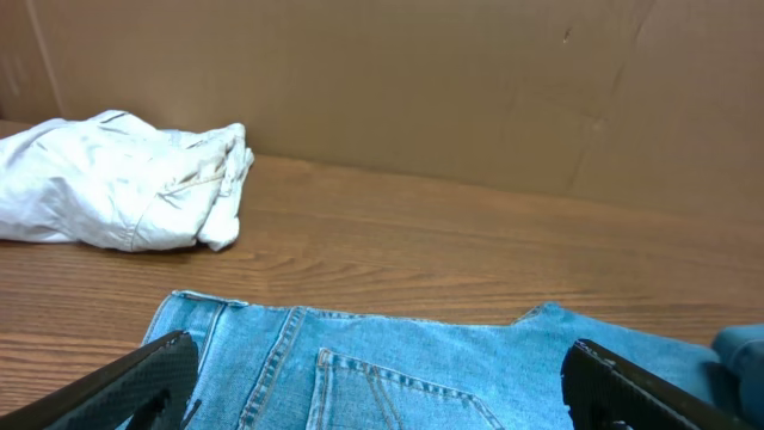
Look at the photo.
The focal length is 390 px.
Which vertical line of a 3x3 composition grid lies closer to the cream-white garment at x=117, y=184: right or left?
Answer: left
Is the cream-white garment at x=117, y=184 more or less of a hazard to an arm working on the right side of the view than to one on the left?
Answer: less
